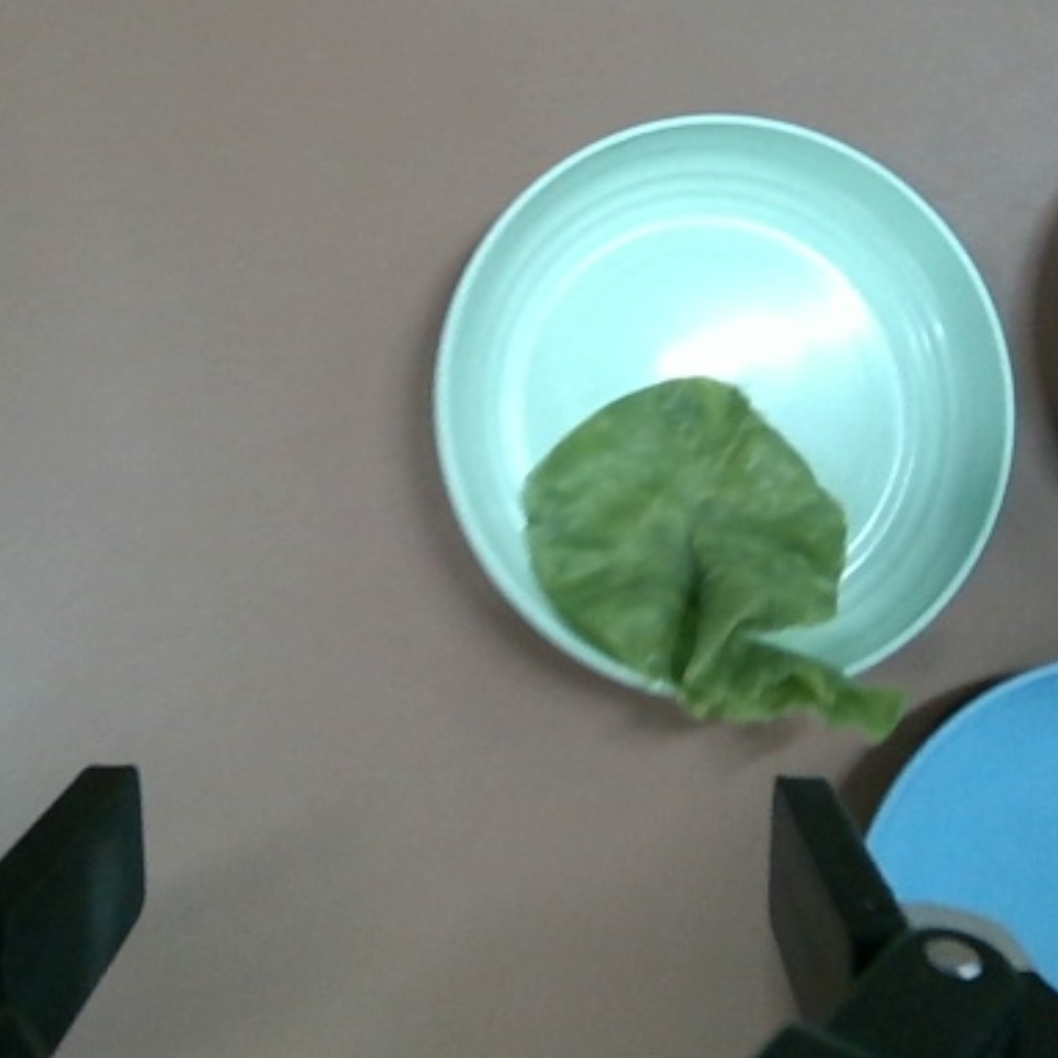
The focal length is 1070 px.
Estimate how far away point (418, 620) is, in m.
0.371
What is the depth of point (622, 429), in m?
0.372
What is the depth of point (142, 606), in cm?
36.2
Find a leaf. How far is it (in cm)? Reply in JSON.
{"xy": [686, 534], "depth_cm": 37.3}
